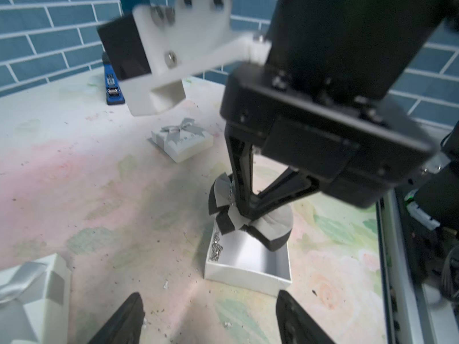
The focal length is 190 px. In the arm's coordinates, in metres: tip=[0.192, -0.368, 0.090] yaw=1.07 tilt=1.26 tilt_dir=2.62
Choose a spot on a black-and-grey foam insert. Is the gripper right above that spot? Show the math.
Black-and-grey foam insert: at (276, 221)
Where the gripper would land: (201, 330)
Gap right in the image ~ 0.051 m
Gap up in the image ~ 0.052 m
Image right, in the arm's axes = (cos(yaw), sin(yaw)) = (cos(1.07), sin(1.07)) = (0.480, 0.877)
Image up, in the arm's axes = (-sin(yaw), cos(yaw)) = (-0.877, 0.480)
Move = gap right * image right + gap up * image up = 0.051 * (0.480, 0.877) + 0.052 * (-0.877, 0.480) = (-0.021, 0.070) m
Target = tip + move = (0.192, -0.368) + (-0.021, 0.070) = (0.171, -0.298) m
Length of the move = sqrt((-0.021)**2 + 0.070**2) = 0.073 m
Lined up (within 0.02 m)? 0.073 >= 0.02, so no
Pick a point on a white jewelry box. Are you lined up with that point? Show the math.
White jewelry box: at (246, 278)
Where the gripper would land: (201, 330)
Gap right in the image ~ 0.037 m
Gap up in the image ~ 0.033 m
Image right, in the arm's axes = (cos(yaw), sin(yaw)) = (cos(1.07), sin(1.07)) = (0.480, 0.877)
Image up, in the arm's axes = (-sin(yaw), cos(yaw)) = (-0.877, 0.480)
Move = gap right * image right + gap up * image up = 0.037 * (0.480, 0.877) + 0.033 * (-0.877, 0.480) = (-0.011, 0.048) m
Target = tip + move = (0.192, -0.368) + (-0.011, 0.048) = (0.181, -0.320) m
Length of the move = sqrt((-0.011)**2 + 0.048**2) = 0.049 m
Lined up (within 0.02 m)? 0.049 >= 0.02, so no
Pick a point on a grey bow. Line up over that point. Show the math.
Grey bow: at (173, 130)
Where the gripper would land: (201, 330)
Gap right in the image ~ -0.051 m
Gap up in the image ~ 0.232 m
Image right, in the arm's axes = (cos(yaw), sin(yaw)) = (cos(1.07), sin(1.07)) = (0.480, 0.877)
Image up, in the arm's axes = (-sin(yaw), cos(yaw)) = (-0.877, 0.480)
Move = gap right * image right + gap up * image up = -0.051 * (0.480, 0.877) + 0.232 * (-0.877, 0.480) = (-0.228, 0.067) m
Target = tip + move = (0.192, -0.368) + (-0.228, 0.067) = (-0.036, -0.301) m
Length of the move = sqrt((-0.228)**2 + 0.067**2) = 0.238 m
Lined up before the move (within 0.02 m)? 0.238 >= 0.02, so no
